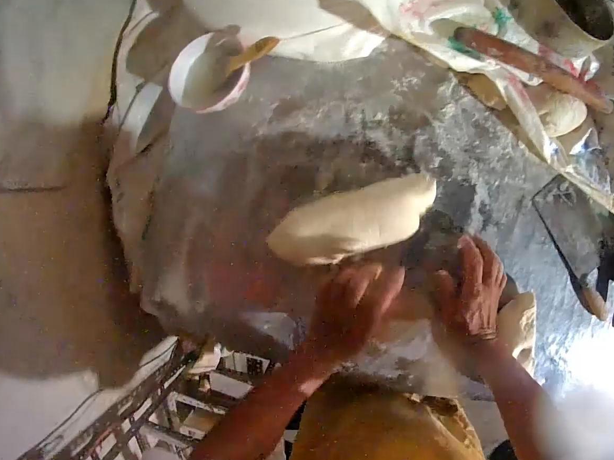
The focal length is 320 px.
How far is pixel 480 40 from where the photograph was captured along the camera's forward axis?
0.341 m

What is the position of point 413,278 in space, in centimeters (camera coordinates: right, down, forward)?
(15.5, 7.3, 45.7)

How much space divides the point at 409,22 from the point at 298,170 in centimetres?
27.2

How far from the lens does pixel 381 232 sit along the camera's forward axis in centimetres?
40.5

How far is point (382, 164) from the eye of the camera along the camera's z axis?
46.6 centimetres

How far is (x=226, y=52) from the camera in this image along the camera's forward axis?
42.8 cm

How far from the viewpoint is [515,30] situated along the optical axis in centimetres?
33.0

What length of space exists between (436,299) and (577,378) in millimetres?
377

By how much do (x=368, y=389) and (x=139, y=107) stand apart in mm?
683

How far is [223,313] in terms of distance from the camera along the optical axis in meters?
0.564

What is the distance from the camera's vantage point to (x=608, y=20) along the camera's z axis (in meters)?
0.238

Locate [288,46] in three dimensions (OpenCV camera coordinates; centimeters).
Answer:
(-4.0, -27.7, 43.8)

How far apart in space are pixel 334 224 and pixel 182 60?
0.351 m

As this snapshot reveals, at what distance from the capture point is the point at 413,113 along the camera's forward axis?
0.449 m

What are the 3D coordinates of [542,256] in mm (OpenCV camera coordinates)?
(387, 47, 432)

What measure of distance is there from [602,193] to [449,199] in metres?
0.297

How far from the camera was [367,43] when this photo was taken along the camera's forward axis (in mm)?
433

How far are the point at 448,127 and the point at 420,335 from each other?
331mm
